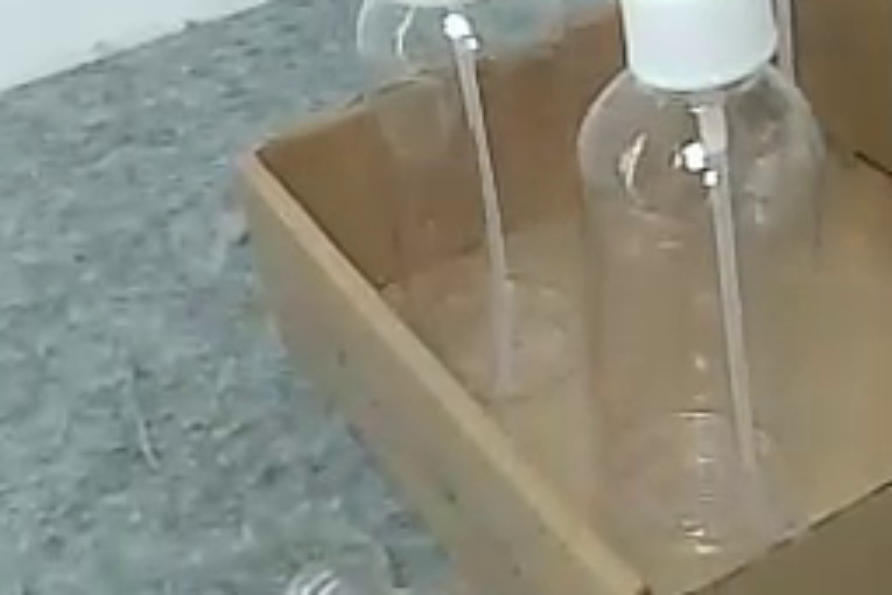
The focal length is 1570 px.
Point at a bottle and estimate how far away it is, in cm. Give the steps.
Position in the image: (463, 19)
Endpoints: (358, 39), (560, 30)
Span in the image = sqrt((560 - 358)^2 + (39 - 30)^2) = 202 px
Actual span ≈ 3.8 cm
Depth = focal length * actual span / span in the image = 1570 * 3.8 / 202 = 29.5 cm
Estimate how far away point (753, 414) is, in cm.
29.0
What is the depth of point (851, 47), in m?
0.367
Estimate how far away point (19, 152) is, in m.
0.444
